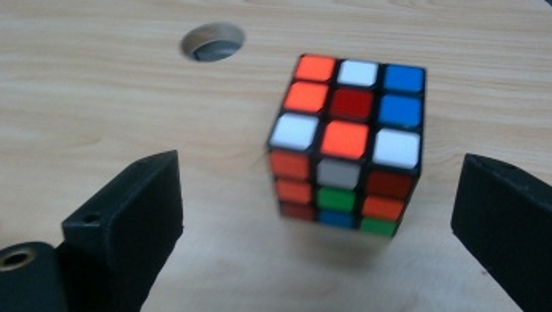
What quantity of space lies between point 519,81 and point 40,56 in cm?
34.2

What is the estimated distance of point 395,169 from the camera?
0.119m

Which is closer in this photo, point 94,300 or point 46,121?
point 94,300

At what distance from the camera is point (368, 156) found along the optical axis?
123 millimetres

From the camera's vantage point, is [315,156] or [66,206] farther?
[66,206]

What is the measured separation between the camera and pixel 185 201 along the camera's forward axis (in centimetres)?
18.2

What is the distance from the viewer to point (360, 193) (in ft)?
0.447

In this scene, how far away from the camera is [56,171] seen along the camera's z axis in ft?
0.661

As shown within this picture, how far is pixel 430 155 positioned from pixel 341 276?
0.273 feet

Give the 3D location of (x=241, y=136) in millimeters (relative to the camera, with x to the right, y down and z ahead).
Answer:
(-20, -12, 205)

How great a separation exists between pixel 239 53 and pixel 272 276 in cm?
16.3

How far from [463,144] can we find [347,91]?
0.088 metres

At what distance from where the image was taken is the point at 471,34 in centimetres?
24.1

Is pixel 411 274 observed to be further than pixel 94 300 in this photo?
Yes

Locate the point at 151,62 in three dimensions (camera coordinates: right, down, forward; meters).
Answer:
(-0.090, -0.068, 0.254)

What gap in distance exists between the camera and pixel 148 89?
0.776 feet

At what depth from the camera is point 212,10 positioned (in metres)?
0.290
